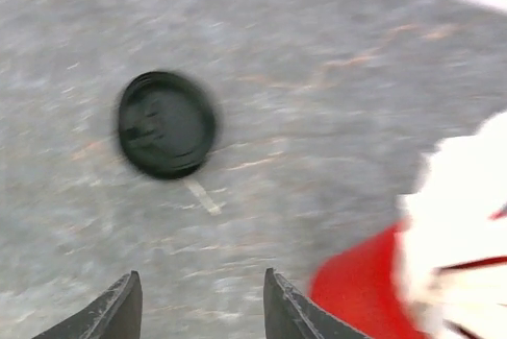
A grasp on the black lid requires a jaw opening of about 0.088 m.
